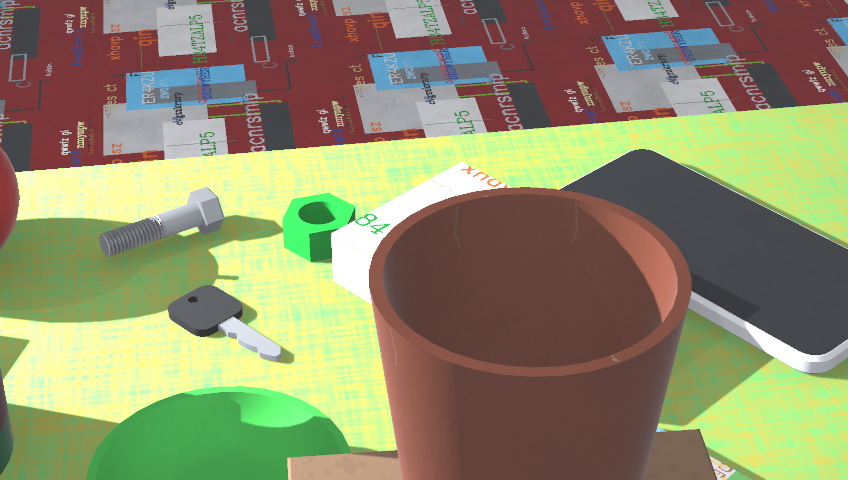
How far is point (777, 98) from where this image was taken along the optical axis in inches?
101.54

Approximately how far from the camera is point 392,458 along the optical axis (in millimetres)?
455

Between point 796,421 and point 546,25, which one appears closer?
point 796,421

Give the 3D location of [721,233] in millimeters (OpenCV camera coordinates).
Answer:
(116, -3, 661)

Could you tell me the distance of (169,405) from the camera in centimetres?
56.2

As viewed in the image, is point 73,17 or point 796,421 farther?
point 73,17

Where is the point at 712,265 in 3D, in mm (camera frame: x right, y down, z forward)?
(110, 10, 643)

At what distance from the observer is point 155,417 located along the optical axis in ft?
1.836

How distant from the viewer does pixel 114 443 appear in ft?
1.794

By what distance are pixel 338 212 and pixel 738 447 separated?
0.188 meters

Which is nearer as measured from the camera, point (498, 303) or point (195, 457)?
point (498, 303)

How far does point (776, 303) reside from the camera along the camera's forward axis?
2.045ft

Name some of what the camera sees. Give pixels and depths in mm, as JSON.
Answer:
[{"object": "bolt", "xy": [167, 223], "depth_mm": 664}, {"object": "phone", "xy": [739, 258], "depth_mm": 647}]

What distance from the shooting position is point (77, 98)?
8.490 ft

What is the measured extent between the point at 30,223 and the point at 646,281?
0.364m

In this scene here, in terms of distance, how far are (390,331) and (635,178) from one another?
35.4cm

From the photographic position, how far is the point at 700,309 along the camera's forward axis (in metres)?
0.628

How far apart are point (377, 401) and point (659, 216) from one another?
150mm
